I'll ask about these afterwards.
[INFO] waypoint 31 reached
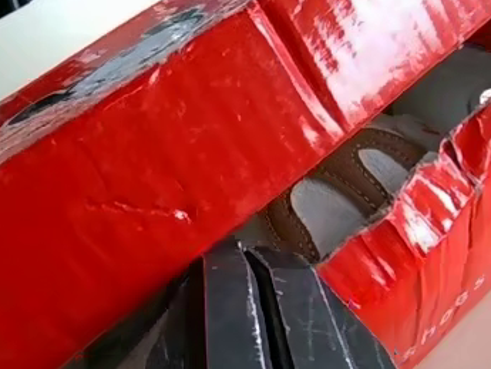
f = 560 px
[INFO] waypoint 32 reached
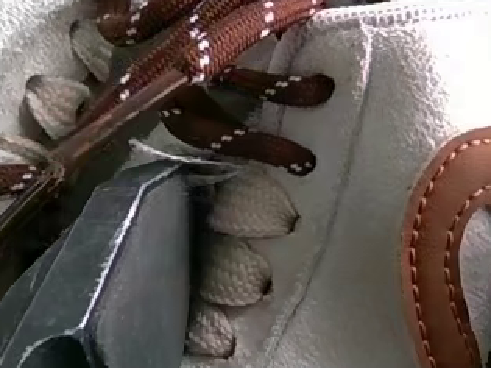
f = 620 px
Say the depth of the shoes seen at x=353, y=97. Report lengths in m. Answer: Roughly 0.086 meters.
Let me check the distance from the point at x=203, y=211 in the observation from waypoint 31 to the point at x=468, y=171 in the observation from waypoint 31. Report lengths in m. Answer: Roughly 0.069 meters.
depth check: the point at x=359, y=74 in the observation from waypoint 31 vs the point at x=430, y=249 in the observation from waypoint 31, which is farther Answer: The point at x=430, y=249 in the observation from waypoint 31.
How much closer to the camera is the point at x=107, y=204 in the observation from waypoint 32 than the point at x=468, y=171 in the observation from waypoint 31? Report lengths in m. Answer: 0.049 meters.
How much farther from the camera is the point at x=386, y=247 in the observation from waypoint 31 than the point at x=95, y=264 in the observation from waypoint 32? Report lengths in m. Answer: 0.046 meters.
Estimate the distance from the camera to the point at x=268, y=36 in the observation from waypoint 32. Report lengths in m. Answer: Roughly 0.092 meters.
